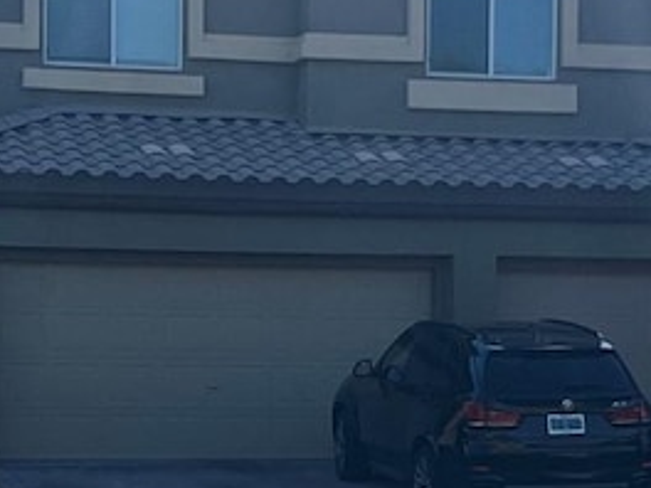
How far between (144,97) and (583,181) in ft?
17.2

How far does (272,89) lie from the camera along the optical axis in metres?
23.1

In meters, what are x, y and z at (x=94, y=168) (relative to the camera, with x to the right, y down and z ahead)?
(-2.40, -0.78, 20.00)

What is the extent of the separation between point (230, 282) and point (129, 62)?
10.9ft

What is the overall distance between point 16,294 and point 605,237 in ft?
21.5

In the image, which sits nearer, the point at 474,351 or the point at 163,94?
the point at 474,351

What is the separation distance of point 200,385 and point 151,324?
86cm

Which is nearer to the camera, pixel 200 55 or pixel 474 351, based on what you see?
pixel 474 351

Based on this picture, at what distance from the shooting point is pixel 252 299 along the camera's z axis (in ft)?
68.9

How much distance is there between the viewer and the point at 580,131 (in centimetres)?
2351

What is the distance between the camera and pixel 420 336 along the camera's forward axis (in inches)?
719

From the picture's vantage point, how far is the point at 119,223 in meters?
20.3

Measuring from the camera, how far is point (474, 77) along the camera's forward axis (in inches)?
913

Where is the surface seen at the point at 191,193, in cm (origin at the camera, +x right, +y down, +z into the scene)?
(-141, -53, 2019)

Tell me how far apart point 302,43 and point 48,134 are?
342 centimetres

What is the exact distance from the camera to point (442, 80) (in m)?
23.0

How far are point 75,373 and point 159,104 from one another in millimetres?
3778

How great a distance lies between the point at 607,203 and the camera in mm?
21208

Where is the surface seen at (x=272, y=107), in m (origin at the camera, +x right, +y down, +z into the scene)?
(-0.64, -1.64, 23.12)

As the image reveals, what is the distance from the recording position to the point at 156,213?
20.3m

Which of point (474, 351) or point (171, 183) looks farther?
point (171, 183)
